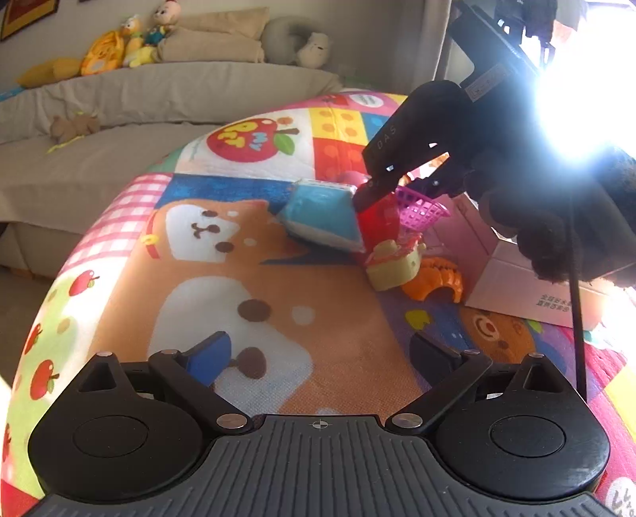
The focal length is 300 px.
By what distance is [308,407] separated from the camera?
0.14m

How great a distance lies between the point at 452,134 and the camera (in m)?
0.16

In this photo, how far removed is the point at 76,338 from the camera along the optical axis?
0.14m

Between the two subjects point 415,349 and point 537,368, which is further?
point 415,349

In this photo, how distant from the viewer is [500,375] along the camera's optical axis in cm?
8.2

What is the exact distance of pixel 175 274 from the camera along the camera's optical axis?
207mm

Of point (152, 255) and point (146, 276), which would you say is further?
point (152, 255)

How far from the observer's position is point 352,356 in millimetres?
178

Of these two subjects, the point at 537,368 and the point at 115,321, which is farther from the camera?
the point at 115,321

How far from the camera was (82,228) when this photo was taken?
61.9 centimetres

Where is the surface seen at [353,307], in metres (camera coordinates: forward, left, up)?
(0.216, -0.025, -0.033)

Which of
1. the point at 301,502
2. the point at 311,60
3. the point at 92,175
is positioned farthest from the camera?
the point at 311,60

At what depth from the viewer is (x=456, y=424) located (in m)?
0.06

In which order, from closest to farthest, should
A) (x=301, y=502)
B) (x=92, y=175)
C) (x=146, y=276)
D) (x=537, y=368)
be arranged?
(x=301, y=502) → (x=537, y=368) → (x=146, y=276) → (x=92, y=175)

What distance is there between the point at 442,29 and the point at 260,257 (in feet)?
3.06

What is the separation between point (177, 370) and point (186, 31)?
1.42 metres

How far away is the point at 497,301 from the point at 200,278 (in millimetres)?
247

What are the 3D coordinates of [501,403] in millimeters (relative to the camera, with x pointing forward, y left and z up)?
(60, -47, -37)

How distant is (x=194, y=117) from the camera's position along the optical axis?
40.54 inches

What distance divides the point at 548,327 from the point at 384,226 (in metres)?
0.20

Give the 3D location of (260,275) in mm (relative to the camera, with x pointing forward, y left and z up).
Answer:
(227, 45, -10)

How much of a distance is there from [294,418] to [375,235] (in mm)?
197

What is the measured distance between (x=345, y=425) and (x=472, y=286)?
209 millimetres
